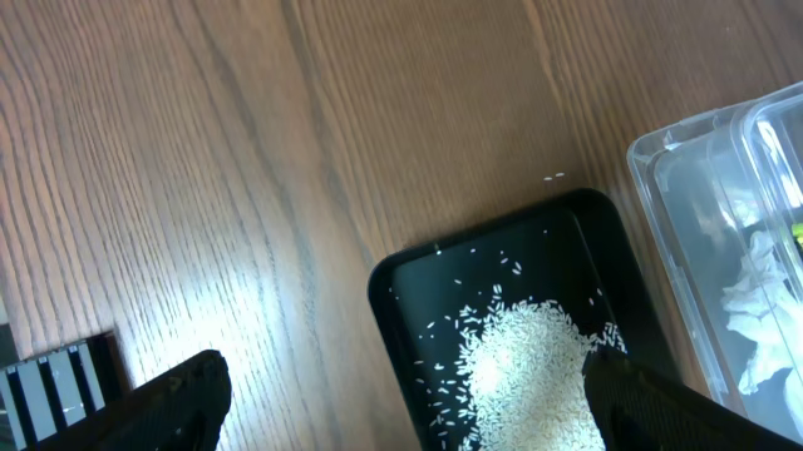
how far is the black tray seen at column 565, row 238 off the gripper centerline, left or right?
Right by 12.8cm.
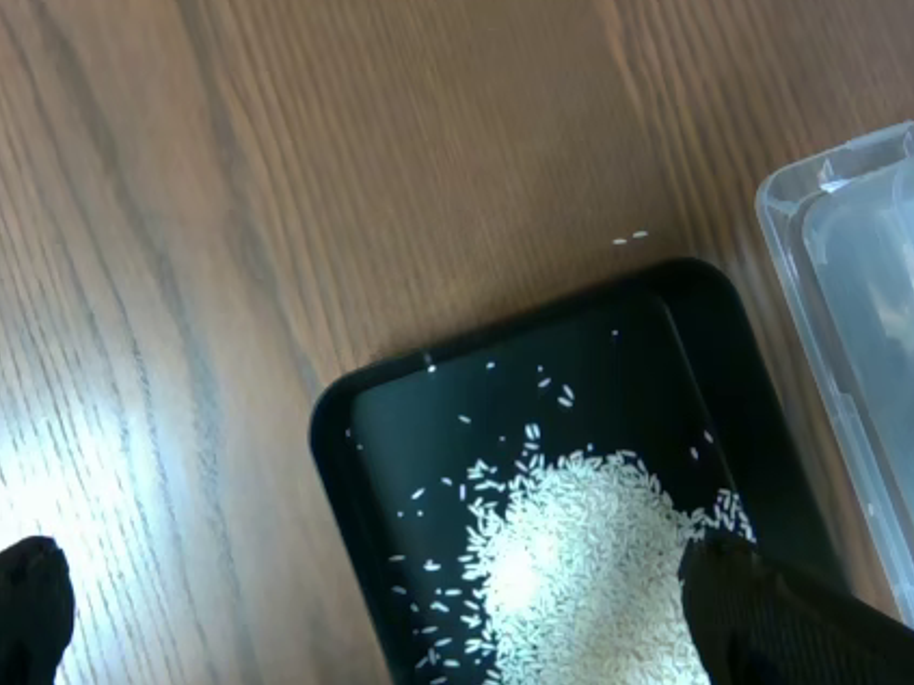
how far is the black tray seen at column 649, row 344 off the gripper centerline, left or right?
Right by 12.8cm.
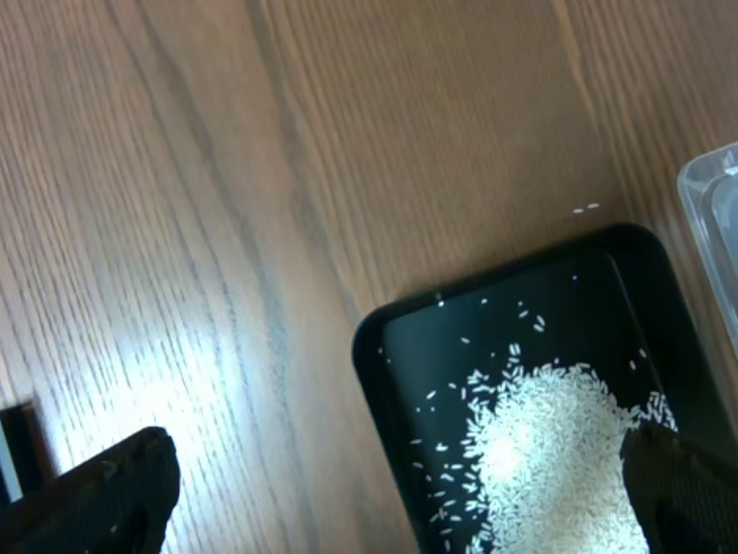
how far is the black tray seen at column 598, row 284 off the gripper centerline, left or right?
Right by 12.8cm.
